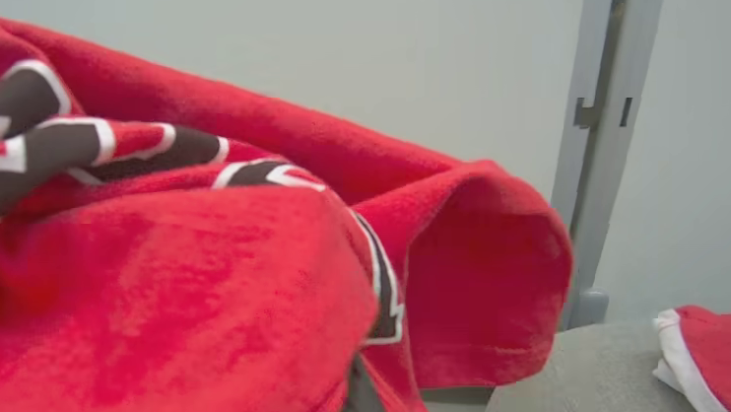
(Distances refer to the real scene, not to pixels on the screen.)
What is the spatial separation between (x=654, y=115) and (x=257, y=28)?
0.49m

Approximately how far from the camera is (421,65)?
0.64 meters

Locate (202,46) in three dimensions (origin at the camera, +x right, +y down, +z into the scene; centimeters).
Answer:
(-20.7, -20.3, 61.5)

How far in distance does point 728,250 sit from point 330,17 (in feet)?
1.98

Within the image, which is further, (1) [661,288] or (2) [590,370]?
(1) [661,288]

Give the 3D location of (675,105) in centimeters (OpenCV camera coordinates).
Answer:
(36.5, -11.6, 66.0)

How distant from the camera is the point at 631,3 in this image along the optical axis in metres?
0.63

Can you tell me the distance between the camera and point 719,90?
65.3 centimetres

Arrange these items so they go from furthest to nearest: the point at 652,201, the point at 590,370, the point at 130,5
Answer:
1. the point at 652,201
2. the point at 130,5
3. the point at 590,370

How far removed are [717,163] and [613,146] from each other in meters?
0.13

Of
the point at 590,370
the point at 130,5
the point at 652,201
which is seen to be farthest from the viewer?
the point at 652,201

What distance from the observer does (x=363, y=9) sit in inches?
24.05

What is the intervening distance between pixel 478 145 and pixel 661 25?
23.2cm

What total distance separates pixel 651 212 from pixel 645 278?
0.320ft

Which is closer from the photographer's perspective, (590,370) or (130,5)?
(590,370)

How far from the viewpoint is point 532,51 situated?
0.64m

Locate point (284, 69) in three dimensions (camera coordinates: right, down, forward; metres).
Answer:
(-0.104, -0.172, 0.629)

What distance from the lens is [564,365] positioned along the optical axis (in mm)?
428

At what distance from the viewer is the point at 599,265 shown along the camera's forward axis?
0.73 meters

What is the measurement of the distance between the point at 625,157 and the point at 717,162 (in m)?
0.11

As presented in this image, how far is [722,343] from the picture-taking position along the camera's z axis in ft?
1.10

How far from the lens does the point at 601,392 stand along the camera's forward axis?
1.253 ft
